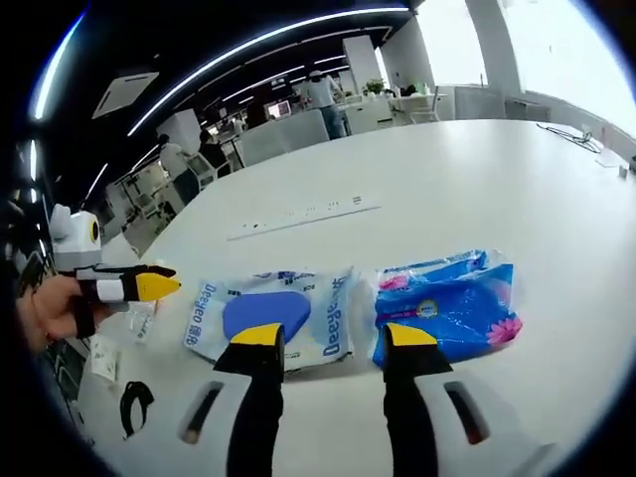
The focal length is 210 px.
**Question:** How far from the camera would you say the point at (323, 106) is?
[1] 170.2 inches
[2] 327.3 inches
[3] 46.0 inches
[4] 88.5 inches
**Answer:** 4

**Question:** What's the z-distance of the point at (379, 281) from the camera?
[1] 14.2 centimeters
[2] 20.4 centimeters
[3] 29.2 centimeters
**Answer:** 2

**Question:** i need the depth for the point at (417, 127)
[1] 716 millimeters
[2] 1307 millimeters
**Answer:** 1

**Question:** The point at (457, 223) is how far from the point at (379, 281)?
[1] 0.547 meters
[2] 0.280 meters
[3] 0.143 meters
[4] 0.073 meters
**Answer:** 3

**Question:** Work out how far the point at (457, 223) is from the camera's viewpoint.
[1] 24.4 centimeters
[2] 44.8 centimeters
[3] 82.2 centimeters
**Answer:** 1

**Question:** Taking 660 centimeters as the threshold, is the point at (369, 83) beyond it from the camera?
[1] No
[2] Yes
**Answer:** 1

